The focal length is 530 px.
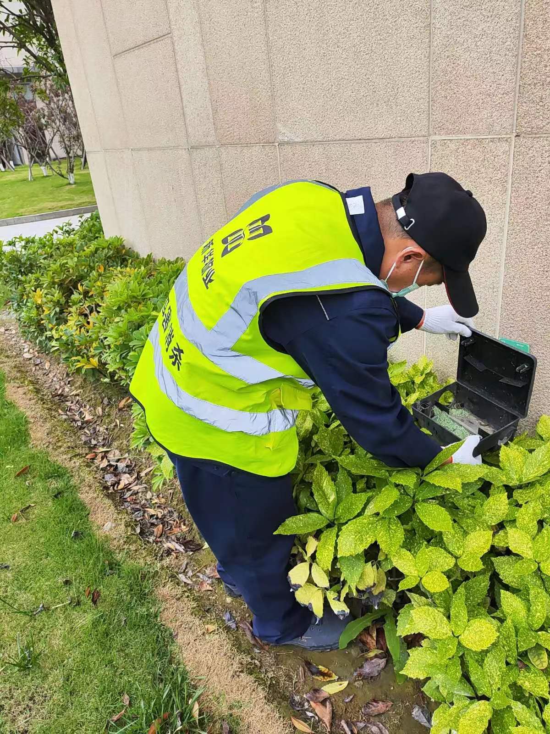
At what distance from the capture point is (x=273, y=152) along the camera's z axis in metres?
3.59

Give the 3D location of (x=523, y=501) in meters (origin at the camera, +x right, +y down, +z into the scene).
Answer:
(0.96, 0.52, 2.06)

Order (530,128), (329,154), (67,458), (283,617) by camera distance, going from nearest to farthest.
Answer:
(530,128), (283,617), (329,154), (67,458)

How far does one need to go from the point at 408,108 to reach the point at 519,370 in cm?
135

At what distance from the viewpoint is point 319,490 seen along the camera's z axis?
2.24 meters

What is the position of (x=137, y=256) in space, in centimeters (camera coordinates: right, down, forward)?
(-162, -131, 629)

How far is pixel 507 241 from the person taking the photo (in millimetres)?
2361

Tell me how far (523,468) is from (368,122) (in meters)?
1.89

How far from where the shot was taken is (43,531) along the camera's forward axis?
11.3 ft

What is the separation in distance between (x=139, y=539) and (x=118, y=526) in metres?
0.20

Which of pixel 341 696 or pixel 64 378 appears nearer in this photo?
pixel 341 696

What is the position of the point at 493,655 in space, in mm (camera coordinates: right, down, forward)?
(709, 933, 1722)

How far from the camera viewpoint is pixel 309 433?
262 cm

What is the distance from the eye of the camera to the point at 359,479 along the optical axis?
7.73 feet

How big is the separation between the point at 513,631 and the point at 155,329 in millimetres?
1812

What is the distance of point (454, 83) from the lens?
2.31m

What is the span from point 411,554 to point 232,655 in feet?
3.86

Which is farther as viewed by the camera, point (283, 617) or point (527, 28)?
point (283, 617)

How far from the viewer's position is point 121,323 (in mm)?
4160

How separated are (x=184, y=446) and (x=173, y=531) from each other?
5.06 feet

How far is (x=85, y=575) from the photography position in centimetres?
308

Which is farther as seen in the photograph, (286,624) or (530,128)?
(286,624)

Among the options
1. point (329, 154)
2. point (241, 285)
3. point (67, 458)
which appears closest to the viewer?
point (241, 285)
